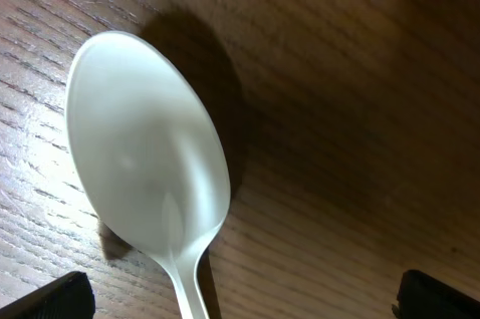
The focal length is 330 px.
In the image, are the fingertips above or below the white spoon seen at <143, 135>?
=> Below.
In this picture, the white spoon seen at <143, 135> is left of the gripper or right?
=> Left.
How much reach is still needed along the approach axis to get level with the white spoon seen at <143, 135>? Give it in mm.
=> 11 mm.
